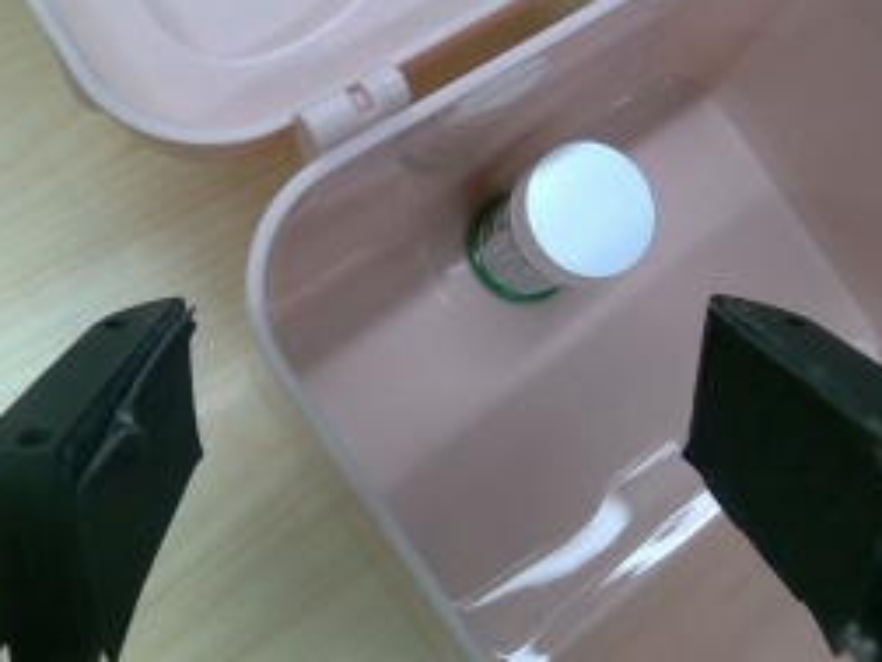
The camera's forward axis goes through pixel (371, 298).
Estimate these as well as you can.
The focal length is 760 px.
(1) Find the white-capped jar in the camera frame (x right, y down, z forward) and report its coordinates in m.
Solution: (0.052, -0.017, 0.211)
